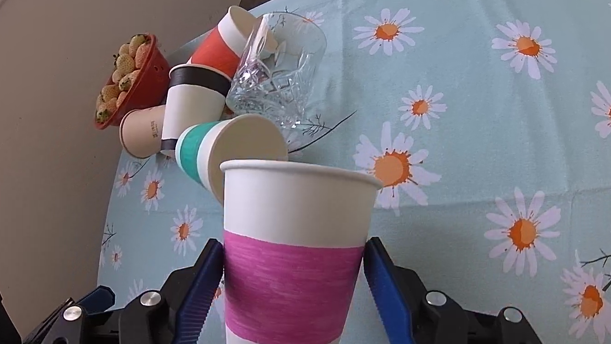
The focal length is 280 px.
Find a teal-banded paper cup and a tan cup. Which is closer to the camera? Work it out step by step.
Teal-banded paper cup: at (206, 146), depth ≈ 19.3 cm
Tan cup: at (140, 129), depth ≈ 31.1 cm
Compare the depths: 19.3 < 31.1
Closer to the camera: teal-banded paper cup
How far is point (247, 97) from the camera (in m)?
0.208
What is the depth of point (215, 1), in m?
1.035
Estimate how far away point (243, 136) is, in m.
0.202
